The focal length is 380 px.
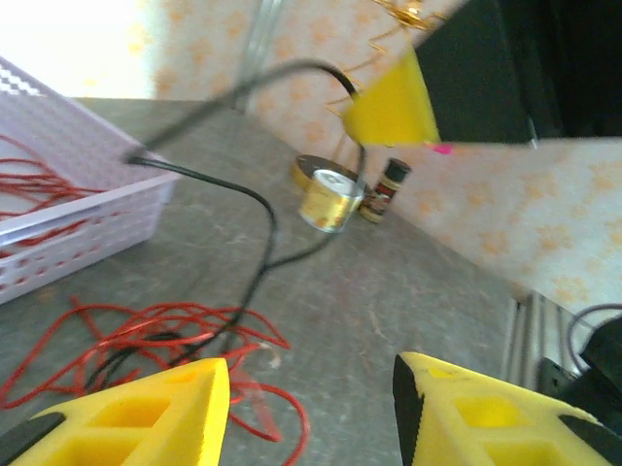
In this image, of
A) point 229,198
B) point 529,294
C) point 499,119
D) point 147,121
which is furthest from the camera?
point 529,294

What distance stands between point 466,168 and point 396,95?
1.987 ft

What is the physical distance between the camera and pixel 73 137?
1.291 ft

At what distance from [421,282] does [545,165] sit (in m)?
0.304

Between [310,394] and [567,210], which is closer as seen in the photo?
[310,394]

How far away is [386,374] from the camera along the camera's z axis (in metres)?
0.366

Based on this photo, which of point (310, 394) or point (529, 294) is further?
point (529, 294)

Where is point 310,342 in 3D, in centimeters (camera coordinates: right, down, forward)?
(0.4, 10.2, 36.1)

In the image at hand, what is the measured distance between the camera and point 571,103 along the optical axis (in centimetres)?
13.5

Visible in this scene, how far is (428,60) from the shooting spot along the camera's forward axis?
131 mm

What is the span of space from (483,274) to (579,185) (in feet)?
0.667

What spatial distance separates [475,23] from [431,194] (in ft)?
2.068

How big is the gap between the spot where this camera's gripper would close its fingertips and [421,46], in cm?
11.2

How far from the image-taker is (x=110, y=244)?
0.333 meters

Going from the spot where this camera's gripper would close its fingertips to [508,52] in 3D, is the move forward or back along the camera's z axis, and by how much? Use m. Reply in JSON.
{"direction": "forward", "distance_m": 0.032}

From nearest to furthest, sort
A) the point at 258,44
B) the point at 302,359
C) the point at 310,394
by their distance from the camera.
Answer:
the point at 310,394 < the point at 302,359 < the point at 258,44

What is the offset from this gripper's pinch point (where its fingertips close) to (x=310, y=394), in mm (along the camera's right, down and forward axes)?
(2, 98, 220)

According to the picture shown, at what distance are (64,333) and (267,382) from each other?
6.08 inches

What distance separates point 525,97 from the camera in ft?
0.430

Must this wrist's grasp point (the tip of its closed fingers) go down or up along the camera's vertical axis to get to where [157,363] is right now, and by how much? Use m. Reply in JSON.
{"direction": "down", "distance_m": 0.060}

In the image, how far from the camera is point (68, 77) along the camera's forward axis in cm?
56.7

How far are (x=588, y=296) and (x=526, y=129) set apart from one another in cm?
66.1

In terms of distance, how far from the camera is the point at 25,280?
0.890 ft

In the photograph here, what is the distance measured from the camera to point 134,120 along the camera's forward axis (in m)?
0.601

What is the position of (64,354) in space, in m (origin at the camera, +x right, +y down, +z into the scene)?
(-0.166, 0.083, 0.260)

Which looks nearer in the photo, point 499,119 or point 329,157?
point 499,119

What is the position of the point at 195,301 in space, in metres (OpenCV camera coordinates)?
(-0.100, 0.061, 0.345)
